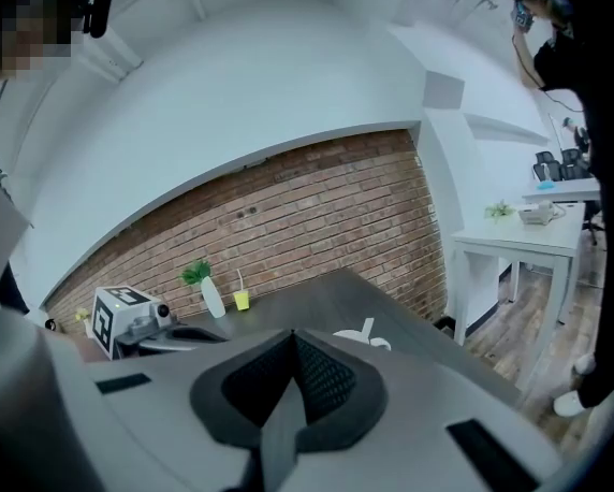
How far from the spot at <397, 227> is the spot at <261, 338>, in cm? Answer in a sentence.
As the crow flies, the spot at <261, 338> to the spot at <397, 227> is 98.8cm.

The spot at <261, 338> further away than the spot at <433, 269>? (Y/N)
N

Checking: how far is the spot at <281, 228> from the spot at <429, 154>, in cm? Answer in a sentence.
The distance from the spot at <281, 228> to the spot at <429, 154> is 98.5cm.

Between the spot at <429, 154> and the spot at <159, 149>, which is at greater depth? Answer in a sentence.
In this photo, of the spot at <429, 154> and the spot at <159, 149>, the more distant one is the spot at <429, 154>.

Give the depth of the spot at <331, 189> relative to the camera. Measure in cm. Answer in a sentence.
From the viewpoint of this photo, the spot at <331, 189> is 83.5cm away.

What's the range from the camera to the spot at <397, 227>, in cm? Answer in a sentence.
Seen from the camera, the spot at <397, 227> lies at a depth of 89.0cm.

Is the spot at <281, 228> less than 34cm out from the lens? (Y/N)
N

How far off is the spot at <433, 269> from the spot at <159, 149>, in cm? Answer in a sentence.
The distance of the spot at <159, 149> from the spot at <433, 269> is about 178.7cm.

